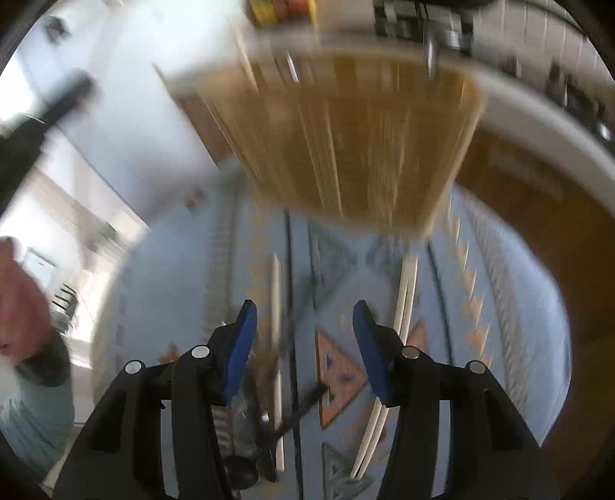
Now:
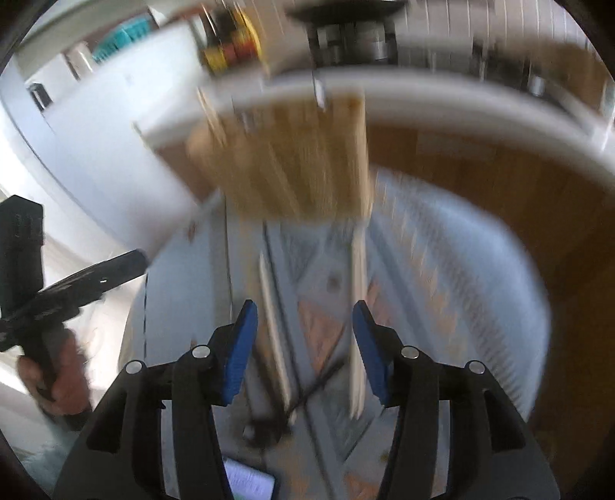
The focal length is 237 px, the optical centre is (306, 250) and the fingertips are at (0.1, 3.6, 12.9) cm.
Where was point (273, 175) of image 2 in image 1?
[317, 152]
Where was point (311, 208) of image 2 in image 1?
[362, 205]
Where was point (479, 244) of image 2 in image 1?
[537, 297]
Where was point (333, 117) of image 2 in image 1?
[434, 90]
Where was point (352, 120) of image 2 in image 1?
[470, 104]
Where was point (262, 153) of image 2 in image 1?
[308, 115]
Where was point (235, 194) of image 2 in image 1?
[258, 165]
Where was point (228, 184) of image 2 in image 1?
[252, 150]
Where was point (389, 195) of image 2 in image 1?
[455, 211]
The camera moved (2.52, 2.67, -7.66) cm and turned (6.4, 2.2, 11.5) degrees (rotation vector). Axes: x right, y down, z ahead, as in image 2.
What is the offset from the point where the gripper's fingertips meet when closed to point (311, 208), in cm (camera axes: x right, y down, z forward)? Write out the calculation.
In image 1: (362, 205)
Lens distortion: small
Without the rotation = (362, 205) rotated by (-6.4, -2.2, -11.5) degrees = (344, 223)
Parallax in x = 344 - 311 = 33 px
Pixels from centre = 344 - 306 = 38 px
Depth = (focal length * move right - pixels from centre * move ahead) / parallax = (237 * 2.52 - 38 * (-7.66)) / 33 = (597.24 - (-291.08)) / 33 = 888.32 / 33 = 26.9 cm
Right of the camera = (x - centre x) * depth / focal length = (311 - 306) * 26.9 / 237 = 0.6 cm
Down from the camera = (y - centre y) * depth / focal length = (208 - 250) * 26.9 / 237 = -4.8 cm
Offset = (right, down, depth) - fingertips = (0.6, -4.8, 26.9) - (0.1, 3.6, 12.9) = (0.5, -8.4, 14.0) cm
Between the fingers? no
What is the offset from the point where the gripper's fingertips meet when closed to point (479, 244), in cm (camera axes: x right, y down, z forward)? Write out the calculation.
In image 1: (537, 297)
Lens distortion: too large to triangulate
Depth by eye: about 22.6 cm
Right of the camera: about 20.6 cm
Down from the camera: about -0.8 cm
Offset = (right, down, depth) - fingertips = (20.6, -0.8, 22.6) - (0.1, 3.6, 12.9) = (20.5, -4.4, 9.7) cm
Between the fingers? no
